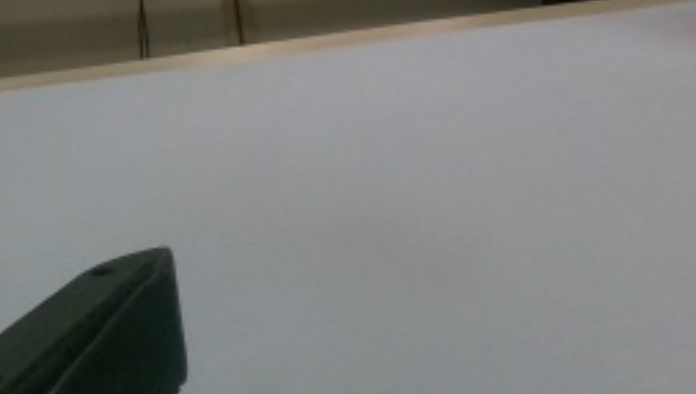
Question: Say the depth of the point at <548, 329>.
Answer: 20.0 centimeters

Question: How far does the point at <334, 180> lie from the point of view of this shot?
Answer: 29.2 centimeters

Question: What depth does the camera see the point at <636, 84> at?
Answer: 38.4 centimeters

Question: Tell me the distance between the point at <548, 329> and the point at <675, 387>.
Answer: 4.3 centimeters

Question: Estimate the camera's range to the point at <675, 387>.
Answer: 17.5 centimeters

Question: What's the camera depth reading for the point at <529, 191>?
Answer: 27.7 centimeters

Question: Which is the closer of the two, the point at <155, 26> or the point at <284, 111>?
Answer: the point at <284, 111>

